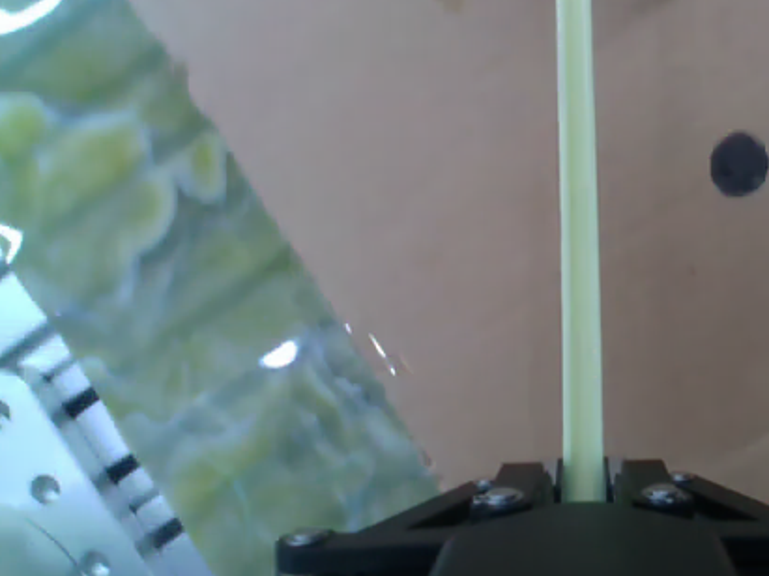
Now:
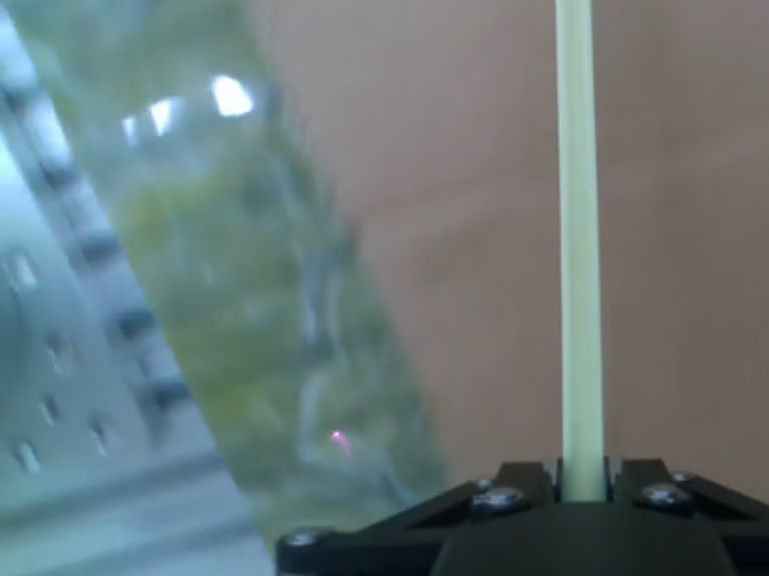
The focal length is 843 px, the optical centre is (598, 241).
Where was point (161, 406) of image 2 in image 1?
out of view
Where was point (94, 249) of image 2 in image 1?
[157, 528]
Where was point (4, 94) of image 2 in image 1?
[62, 404]
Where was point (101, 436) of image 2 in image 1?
out of view
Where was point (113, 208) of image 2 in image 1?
[168, 485]
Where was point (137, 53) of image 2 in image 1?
[172, 340]
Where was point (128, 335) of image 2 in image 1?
out of view
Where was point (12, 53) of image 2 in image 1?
[64, 366]
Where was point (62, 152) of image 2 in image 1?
[118, 444]
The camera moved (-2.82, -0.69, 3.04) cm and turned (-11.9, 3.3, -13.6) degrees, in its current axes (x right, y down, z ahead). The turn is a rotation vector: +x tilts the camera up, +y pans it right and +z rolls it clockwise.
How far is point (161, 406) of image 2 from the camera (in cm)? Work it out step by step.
In image 1: out of view, so can't triangulate
Depth ≈ 41.5 cm
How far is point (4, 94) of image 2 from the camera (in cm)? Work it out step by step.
In image 1: (62, 404)
Lens distortion: small
With the camera's turn undone = (62, 404) rotated by (11.9, -3.3, 13.6) degrees = (-10, 91)
Shift in x = -10 − 4 = -14 px
Pixels from centre = -10 − 598 = -608 px
Depth = (focal length × move right − pixels from centre × move ahead) ÷ shift = (843 × (-2.82) − (-608) × 3.04) ÷ (-14) = (-2377.26 − (-1848.32)) ÷ (-14) = -528.94 ÷ (-14) = 37.8 cm
